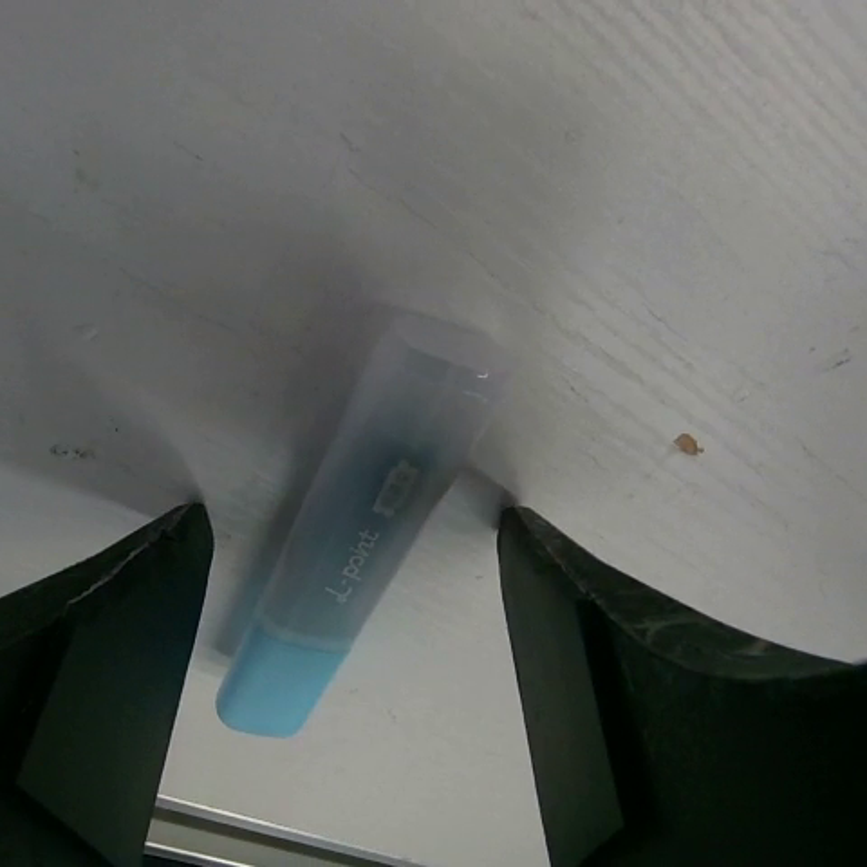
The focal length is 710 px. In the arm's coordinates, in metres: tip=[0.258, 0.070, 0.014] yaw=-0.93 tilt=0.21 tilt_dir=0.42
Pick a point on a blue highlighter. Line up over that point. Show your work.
Blue highlighter: at (374, 488)
Spot straight below the gripper: (351, 520)
Error right in the picture ≈ 0.005 m
Error up in the picture ≈ 0.021 m
Picture right, in the arm's axes = (cos(yaw), sin(yaw)) = (cos(-0.93), sin(-0.93)) = (0.598, -0.802)
Picture up, in the arm's axes = (-sin(yaw), cos(yaw)) = (0.802, 0.598)
Move = error right × picture right + error up × picture up = 0.005 × (0.598, -0.802) + 0.021 × (0.802, 0.598) = (0.020, 0.009) m
Target = tip + move = (0.258, 0.070) + (0.020, 0.009) = (0.278, 0.079) m
Length of the move = √(0.020² + 0.009²) = 0.022 m
Lined up before moving (within 0.02 m)? 0.022 ≥ 0.02, so no
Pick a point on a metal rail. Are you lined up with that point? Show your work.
Metal rail: at (264, 839)
Spot straight below the gripper: (351, 520)
Error right in the picture ≈ -0.037 m
Error up in the picture ≈ -0.181 m
Picture right, in the arm's axes = (cos(yaw), sin(yaw)) = (cos(-0.93), sin(-0.93)) = (0.598, -0.802)
Picture up, in the arm's axes = (-sin(yaw), cos(yaw)) = (0.802, 0.598)
Move = error right × picture right + error up × picture up = -0.037 × (0.598, -0.802) + (-0.181) × (0.802, 0.598) = (-0.167, -0.079) m
Target = tip + move = (0.258, 0.070) + (-0.167, -0.079) = (0.091, -0.009) m
Length of the move = √((-0.167)² + (-0.079)²) = 0.185 m
Lined up (within 0.02 m)? 0.185 ≥ 0.02, so no
